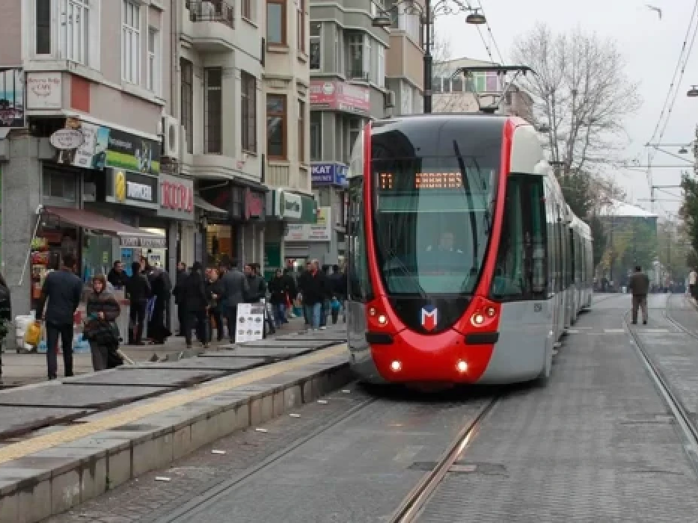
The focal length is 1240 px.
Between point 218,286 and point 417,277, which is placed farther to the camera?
point 218,286

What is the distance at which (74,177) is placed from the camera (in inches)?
956

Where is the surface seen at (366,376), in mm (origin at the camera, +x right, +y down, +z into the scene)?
(217, 1387, 14983)

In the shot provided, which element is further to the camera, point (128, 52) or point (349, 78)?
point (349, 78)

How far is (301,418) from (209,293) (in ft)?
39.3

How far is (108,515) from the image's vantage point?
26.6 ft

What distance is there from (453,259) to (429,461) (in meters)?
4.62

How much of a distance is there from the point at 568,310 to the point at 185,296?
874 cm

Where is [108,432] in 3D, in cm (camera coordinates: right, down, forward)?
(-189, 134, 977)

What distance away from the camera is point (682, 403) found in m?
14.4

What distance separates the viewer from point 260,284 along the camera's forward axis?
90.3 ft

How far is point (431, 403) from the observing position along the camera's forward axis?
14.9 meters

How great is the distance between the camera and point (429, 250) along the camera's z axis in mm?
14633

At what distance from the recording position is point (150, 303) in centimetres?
2626

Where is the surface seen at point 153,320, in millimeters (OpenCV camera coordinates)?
(-3920, 1194, 25001)

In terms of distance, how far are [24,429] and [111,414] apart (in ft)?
4.46

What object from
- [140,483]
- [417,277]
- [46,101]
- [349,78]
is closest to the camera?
[140,483]

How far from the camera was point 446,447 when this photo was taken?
11071 millimetres

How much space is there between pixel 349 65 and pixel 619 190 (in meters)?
32.3

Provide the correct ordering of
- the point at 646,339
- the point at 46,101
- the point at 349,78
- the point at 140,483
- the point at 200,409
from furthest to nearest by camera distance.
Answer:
1. the point at 349,78
2. the point at 646,339
3. the point at 46,101
4. the point at 200,409
5. the point at 140,483

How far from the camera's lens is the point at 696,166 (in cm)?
5773

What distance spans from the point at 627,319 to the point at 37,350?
22350 millimetres

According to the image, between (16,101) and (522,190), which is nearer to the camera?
(522,190)
